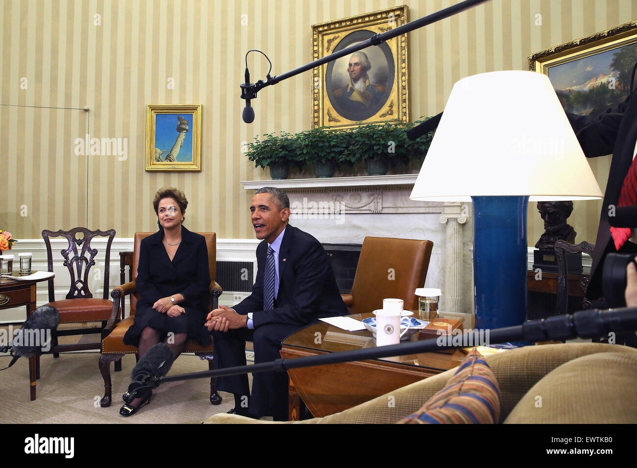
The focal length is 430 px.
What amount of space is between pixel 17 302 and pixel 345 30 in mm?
4163

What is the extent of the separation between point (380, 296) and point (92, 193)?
417 cm

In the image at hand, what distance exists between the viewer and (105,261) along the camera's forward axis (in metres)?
4.61

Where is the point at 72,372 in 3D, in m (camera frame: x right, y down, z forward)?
(-2.05, 1.16, 3.56)

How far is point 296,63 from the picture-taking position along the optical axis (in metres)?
5.12

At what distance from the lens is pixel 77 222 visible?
5.33 metres

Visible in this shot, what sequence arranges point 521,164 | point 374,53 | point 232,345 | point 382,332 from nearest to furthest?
point 521,164, point 382,332, point 232,345, point 374,53

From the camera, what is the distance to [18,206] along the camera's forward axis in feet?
17.1

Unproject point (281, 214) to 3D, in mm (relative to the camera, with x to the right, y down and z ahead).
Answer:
(-236, -128, 2756)

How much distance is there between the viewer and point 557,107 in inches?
51.7

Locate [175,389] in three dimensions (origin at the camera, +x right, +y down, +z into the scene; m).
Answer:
(-1.09, 1.18, 3.24)

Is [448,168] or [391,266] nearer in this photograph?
[448,168]

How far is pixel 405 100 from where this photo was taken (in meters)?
4.57

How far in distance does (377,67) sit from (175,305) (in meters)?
3.37

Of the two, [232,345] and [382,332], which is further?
[232,345]

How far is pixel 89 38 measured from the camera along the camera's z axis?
5.37 metres

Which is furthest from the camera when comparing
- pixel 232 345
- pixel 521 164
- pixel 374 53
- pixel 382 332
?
pixel 374 53

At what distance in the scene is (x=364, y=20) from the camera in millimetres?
4758

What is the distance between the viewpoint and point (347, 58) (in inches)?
192

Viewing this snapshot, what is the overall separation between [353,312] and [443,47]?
10.2 feet

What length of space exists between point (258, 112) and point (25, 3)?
10.7ft

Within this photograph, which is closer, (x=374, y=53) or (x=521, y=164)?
(x=521, y=164)

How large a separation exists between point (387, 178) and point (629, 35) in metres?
2.25
